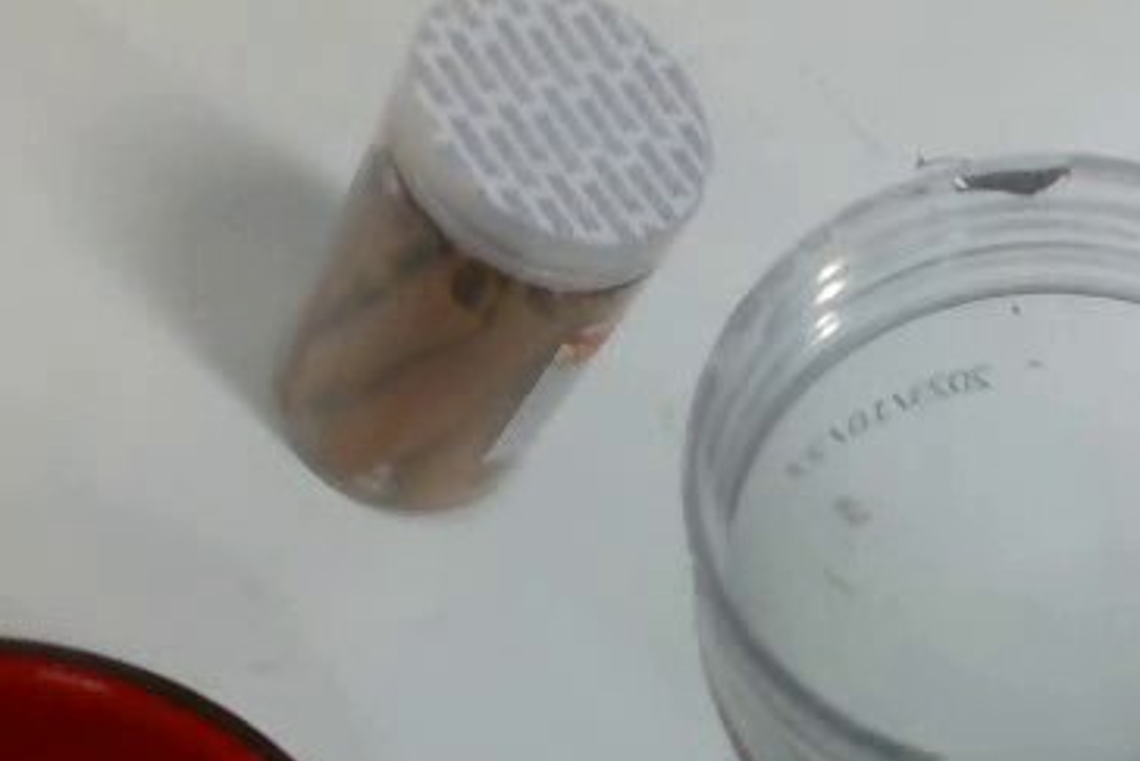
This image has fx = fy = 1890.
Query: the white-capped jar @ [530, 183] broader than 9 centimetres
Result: No.
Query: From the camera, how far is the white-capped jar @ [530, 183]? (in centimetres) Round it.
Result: 36 centimetres.
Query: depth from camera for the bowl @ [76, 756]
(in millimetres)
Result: 358 millimetres.
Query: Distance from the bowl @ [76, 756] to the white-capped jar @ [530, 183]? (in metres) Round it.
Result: 0.14 metres.
